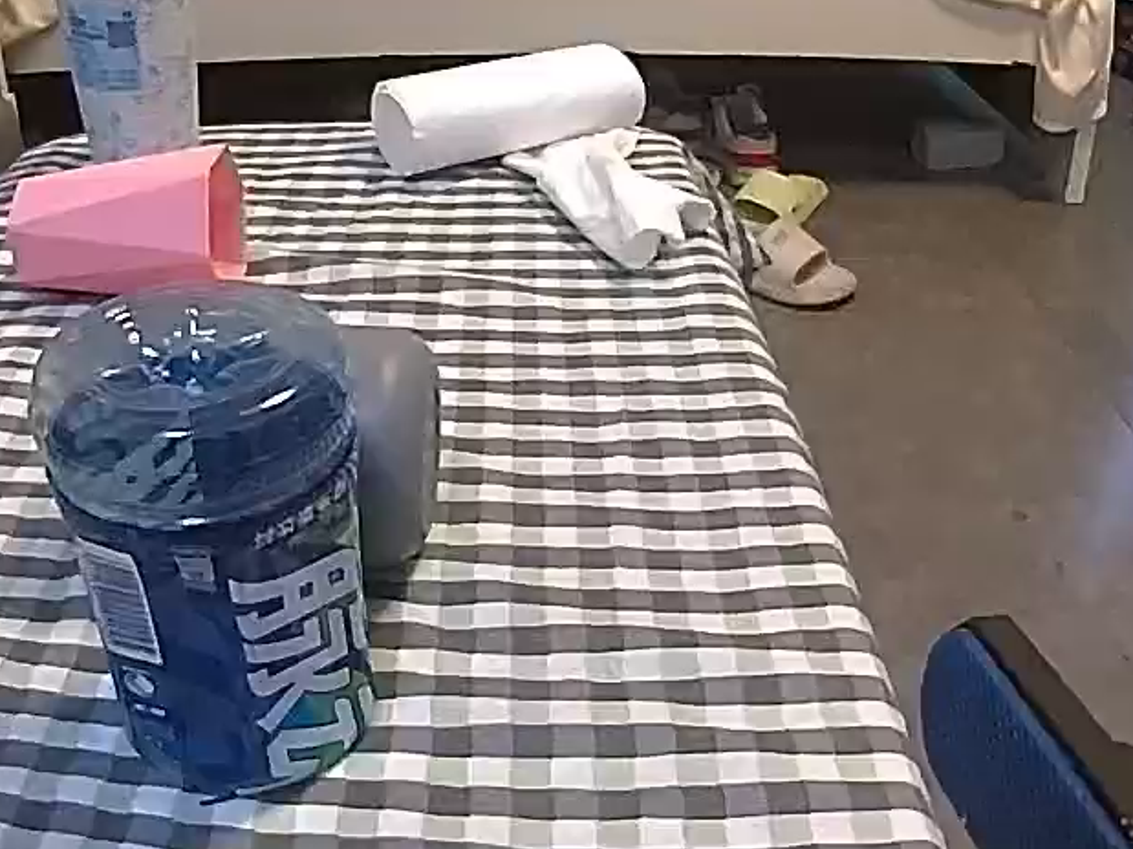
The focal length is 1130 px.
If you covered the right half of this photo with your hand, would most of the blue plastic bottle at (189, 416) still be visible? yes
Turning the camera which way, right or left, would succeed in moving the pink box at (149, 218) toward the centre of the frame? left
Trimming the image upward from its lower edge, which of the blue plastic bottle at (189, 416) or the paper roll is the last to be trimmed off? the paper roll
Scrolling through this picture from its upper end, which of the blue plastic bottle at (189, 416) or the paper roll do you come across first? the paper roll
